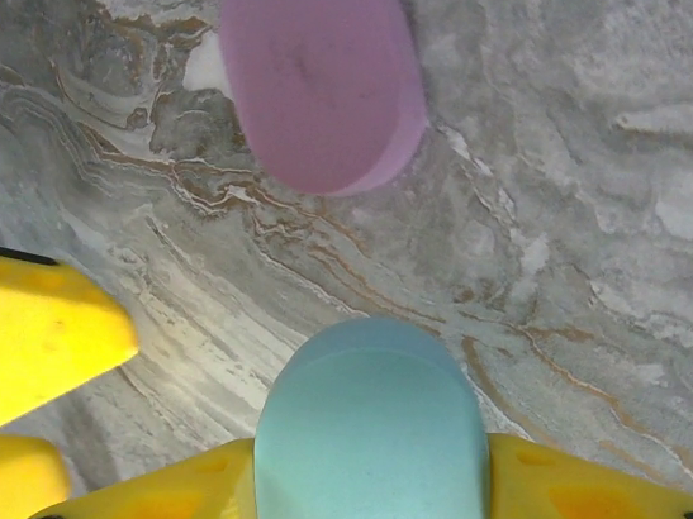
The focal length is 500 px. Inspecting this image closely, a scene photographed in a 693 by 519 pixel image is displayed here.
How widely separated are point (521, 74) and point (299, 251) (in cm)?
7.3

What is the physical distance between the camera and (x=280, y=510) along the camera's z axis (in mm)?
88

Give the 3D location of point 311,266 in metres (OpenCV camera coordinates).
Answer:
(-0.010, 0.002, 0.142)

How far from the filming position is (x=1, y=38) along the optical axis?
18.6 centimetres

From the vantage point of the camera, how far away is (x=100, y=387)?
191 mm

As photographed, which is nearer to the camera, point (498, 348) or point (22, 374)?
point (498, 348)

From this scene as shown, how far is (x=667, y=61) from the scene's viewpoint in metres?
0.098

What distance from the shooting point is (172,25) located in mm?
151

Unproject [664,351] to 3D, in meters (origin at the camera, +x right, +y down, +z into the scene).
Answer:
(0.070, 0.020, 0.104)

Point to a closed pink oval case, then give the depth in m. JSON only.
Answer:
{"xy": [322, 72], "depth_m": 0.102}

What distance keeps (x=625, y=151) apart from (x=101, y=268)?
169mm

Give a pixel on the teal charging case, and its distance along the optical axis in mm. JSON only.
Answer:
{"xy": [371, 451], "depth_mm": 87}

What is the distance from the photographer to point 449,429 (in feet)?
0.285

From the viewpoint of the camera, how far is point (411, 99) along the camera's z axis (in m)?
0.104

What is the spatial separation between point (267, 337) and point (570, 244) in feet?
0.295

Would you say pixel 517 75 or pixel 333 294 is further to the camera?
pixel 333 294

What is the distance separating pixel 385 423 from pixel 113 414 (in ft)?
0.474

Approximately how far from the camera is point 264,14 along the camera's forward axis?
10.7 centimetres

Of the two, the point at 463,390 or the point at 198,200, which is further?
the point at 198,200
